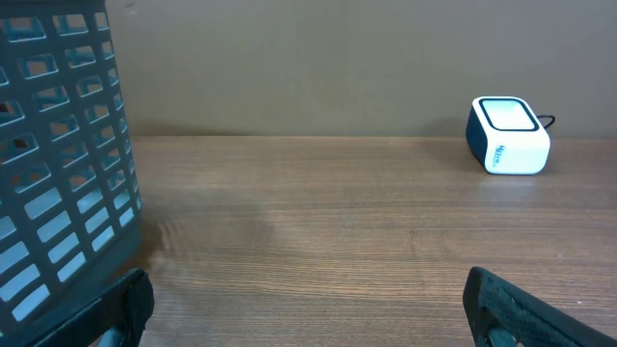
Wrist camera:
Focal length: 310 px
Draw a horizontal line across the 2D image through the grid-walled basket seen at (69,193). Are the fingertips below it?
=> yes
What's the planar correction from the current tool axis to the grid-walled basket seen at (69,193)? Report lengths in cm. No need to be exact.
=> 19 cm left, 5 cm down
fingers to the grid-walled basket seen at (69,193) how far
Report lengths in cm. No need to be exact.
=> 25 cm
